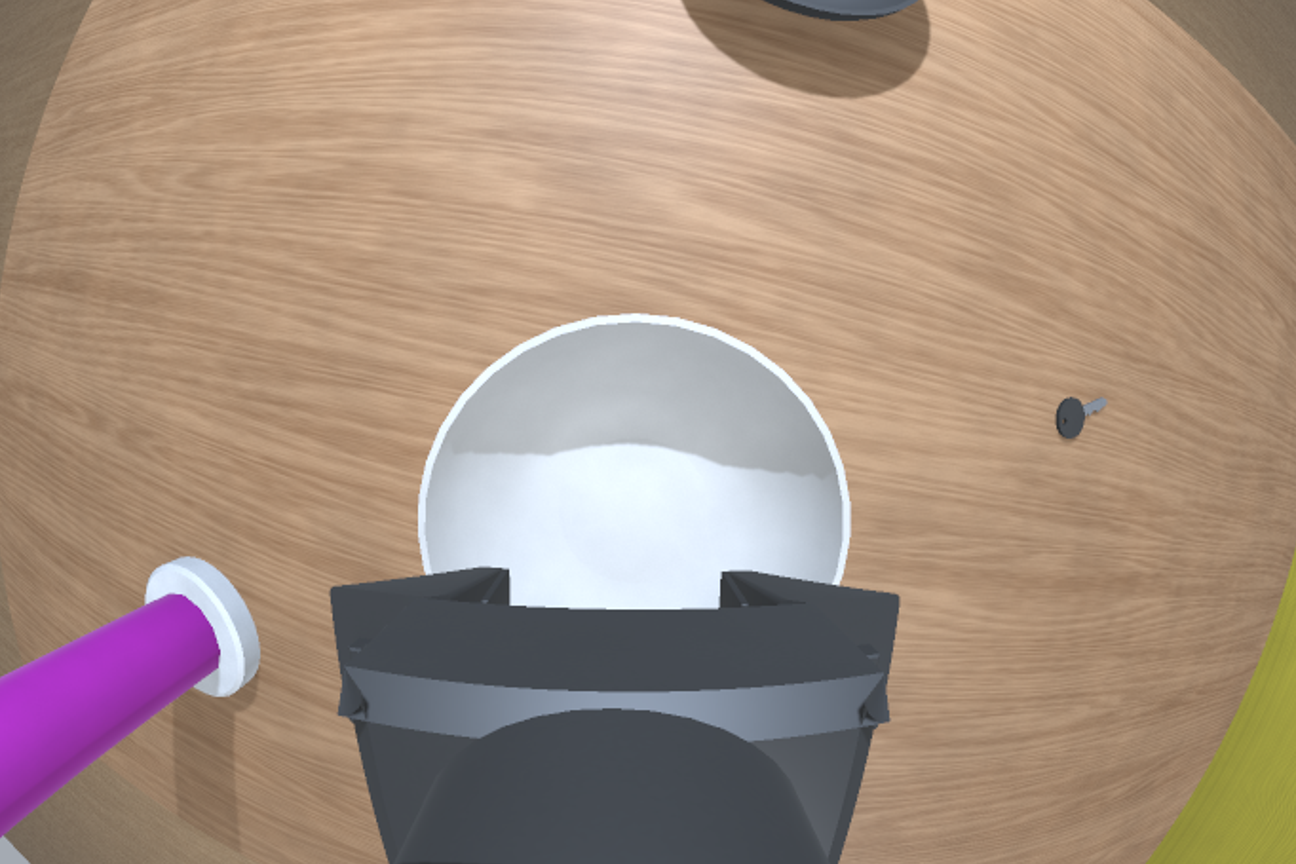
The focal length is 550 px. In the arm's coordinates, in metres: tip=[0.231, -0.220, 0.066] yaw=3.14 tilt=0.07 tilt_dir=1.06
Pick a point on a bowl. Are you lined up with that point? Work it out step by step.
Bowl: at (633, 469)
Going straight down, the gripper lands at: (622, 511)
Gap right in the picture ≈ 0.004 m
Gap up in the picture ≈ 0.019 m
Picture right, in the arm's axes = (cos(yaw), sin(yaw)) = (cos(3.14), sin(3.14)) = (-1.000, 0.002)
Picture up, in the arm's axes = (-sin(yaw), cos(yaw)) = (-0.002, -1.000)
Move = gap right * picture right + gap up * picture up = 0.004 * (-1.000, 0.002) + 0.019 * (-0.002, -1.000) = (-0.004, -0.019) m
Target = tip + move = (0.231, -0.220) + (-0.004, -0.019) = (0.227, -0.239) m
Length of the move = sqrt((-0.004)^2 + (-0.019)^2) = 0.019 m
Lined up (within 0.02 m)? 0.019 < 0.02, so yes
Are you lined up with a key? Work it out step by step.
Key: at (1074, 414)
Going straight down, the gripper lands at: (622, 511)
Gap right in the picture ≈ 0.253 m
Gap up in the picture ≈ 0.044 m
Picture right, in the arm's axes = (cos(yaw), sin(yaw)) = (cos(3.14), sin(3.14)) = (-1.000, 0.002)
Picture up, in the arm's axes = (-sin(yaw), cos(yaw)) = (-0.002, -1.000)
Move = gap right * picture right + gap up * picture up = 0.253 * (-1.000, 0.002) + 0.044 * (-0.002, -1.000) = (-0.253, -0.043) m
Target = tip + move = (0.231, -0.220) + (-0.253, -0.043) = (-0.022, -0.263) m
Length of the move = sqrt((-0.253)^2 + (-0.043)^2) = 0.257 m
Lined up (within 0.02 m)? 0.257 >= 0.02, so no
